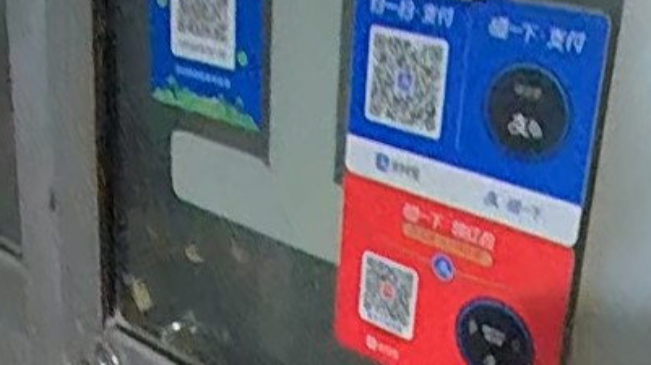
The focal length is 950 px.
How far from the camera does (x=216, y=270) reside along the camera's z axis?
2.414 feet

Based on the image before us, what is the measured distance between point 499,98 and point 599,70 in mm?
61

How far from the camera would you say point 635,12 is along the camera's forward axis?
432 millimetres

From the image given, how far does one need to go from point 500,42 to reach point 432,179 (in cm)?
9.7

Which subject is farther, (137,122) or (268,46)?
(137,122)

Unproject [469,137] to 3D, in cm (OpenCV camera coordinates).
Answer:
(8.0, -2.5, 52.6)

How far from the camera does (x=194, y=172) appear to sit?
73.7 centimetres

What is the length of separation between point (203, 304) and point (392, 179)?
0.792 ft

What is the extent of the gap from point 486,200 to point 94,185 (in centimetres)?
43.6

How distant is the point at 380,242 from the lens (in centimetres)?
59.1

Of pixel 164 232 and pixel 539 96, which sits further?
pixel 164 232

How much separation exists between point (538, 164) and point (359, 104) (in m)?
0.123

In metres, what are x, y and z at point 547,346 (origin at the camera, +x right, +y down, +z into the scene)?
(0.124, 0.092, 0.530)

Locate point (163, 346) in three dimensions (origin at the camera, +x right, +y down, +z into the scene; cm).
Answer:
(-13.8, 14.0, 80.2)

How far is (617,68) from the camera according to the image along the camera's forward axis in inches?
17.51

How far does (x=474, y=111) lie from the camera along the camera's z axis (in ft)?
1.710

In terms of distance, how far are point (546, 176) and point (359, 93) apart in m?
0.131

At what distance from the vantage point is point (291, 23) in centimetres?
64.4

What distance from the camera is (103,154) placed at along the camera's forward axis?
793 mm

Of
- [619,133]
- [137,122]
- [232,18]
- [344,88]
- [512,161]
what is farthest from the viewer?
[137,122]

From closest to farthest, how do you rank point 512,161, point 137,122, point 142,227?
point 512,161 → point 137,122 → point 142,227

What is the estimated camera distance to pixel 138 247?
93.6 centimetres
